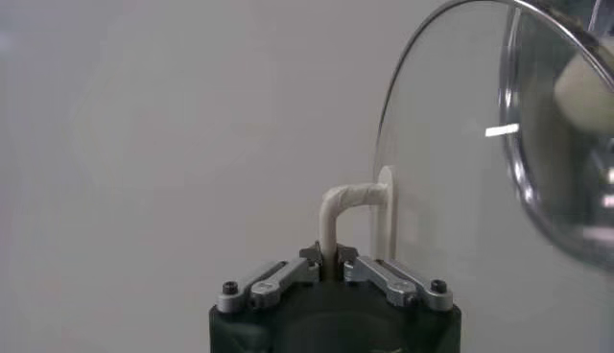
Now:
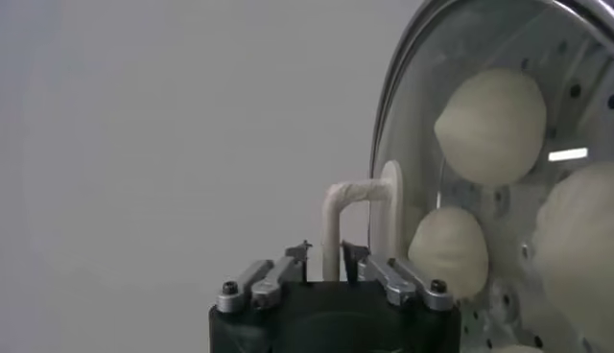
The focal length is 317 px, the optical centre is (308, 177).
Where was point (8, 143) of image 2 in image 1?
[169, 72]
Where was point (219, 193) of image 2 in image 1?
[333, 114]
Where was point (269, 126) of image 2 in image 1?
[380, 53]
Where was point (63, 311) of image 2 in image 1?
[205, 208]
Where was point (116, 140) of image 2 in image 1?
[247, 68]
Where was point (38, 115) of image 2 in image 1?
[190, 49]
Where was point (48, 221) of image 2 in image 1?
[195, 134]
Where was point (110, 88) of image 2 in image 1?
[243, 25]
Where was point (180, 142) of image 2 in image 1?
[300, 69]
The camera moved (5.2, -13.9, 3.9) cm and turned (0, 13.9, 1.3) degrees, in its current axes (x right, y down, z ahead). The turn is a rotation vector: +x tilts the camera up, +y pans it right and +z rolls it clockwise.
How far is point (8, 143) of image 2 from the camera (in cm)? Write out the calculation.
In image 1: (169, 72)
Lens distortion: small
Corrected for the turn = (169, 72) rotated by (0, -13.9, -1.3) degrees = (61, 60)
Disparity in y = 60 - 143 = -83 px
Pixels from centre = 60 - 177 = -117 px
Depth = (focal length * move down - pixels from centre * move ahead) / disparity = (317 * (-13.9) - (-117) * 3.9) / (-83) = (-4406.3 - (-456.3)) / (-83) = -3950 / (-83) = 47.6 cm
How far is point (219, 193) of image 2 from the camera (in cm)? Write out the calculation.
In image 1: (333, 114)
Lens distortion: small
Corrected for the turn = (333, 114) rotated by (0, -13.9, -1.3) degrees = (254, 114)
Disparity in y = 114 - 193 = -79 px
Pixels from centre = 114 - 177 = -63 px
Depth = (focal length * move down - pixels from centre * move ahead) / disparity = (317 * (-13.9) - (-63) * 3.9) / (-79) = (-4406.3 - (-245.7)) / (-79) = -4160.6 / (-79) = 52.7 cm
